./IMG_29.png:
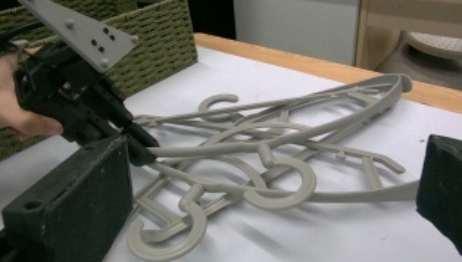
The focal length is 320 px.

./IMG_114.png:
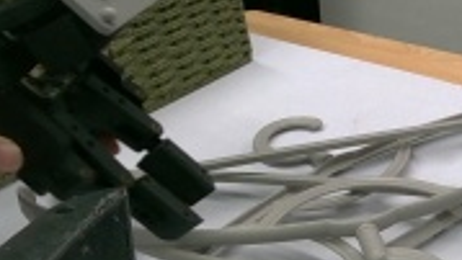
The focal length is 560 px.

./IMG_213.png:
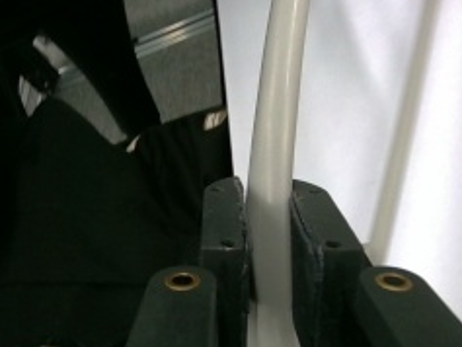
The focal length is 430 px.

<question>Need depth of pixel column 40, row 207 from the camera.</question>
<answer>In camera coordinates, pixel column 40, row 207 has a depth of 0.310m.</answer>
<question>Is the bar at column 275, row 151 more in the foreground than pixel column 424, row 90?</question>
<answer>yes</answer>
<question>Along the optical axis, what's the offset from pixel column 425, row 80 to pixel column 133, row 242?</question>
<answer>The front-to-back separation from pixel column 425, row 80 back to pixel column 133, row 242 is 0.067m.</answer>
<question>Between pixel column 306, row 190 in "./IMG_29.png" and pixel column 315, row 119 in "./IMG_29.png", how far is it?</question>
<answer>From pixel column 315, row 119 in "./IMG_29.png" to pixel column 306, row 190 in "./IMG_29.png" it is 0.147m.</answer>
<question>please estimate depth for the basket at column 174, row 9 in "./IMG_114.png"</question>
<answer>The basket at column 174, row 9 in "./IMG_114.png" is at a depth of 0.533m.</answer>
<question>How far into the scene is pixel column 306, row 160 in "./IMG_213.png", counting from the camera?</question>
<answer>The distance between the lens and pixel column 306, row 160 in "./IMG_213.png" is 0.235m.</answer>
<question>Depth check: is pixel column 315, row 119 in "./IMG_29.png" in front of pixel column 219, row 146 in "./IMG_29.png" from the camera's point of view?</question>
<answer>no</answer>
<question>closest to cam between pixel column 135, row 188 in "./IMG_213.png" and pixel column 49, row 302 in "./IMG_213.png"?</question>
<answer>Looking at pixel column 135, row 188 in "./IMG_213.png" and pixel column 49, row 302 in "./IMG_213.png", what sits nearer the lens is pixel column 49, row 302 in "./IMG_213.png".</answer>
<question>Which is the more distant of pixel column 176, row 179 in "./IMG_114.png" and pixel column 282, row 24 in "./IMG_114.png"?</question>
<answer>As for pixel column 176, row 179 in "./IMG_114.png" and pixel column 282, row 24 in "./IMG_114.png", the farther away is pixel column 282, row 24 in "./IMG_114.png".</answer>
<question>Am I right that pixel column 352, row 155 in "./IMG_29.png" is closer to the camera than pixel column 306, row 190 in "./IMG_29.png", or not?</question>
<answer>no</answer>
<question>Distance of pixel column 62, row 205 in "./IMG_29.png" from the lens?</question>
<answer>The camera is separated from pixel column 62, row 205 in "./IMG_29.png" by 0.064m.</answer>
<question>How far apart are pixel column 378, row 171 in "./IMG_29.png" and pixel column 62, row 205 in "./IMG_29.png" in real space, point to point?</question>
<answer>Pixel column 378, row 171 in "./IMG_29.png" and pixel column 62, row 205 in "./IMG_29.png" sit about 0.311m from each other.</answer>
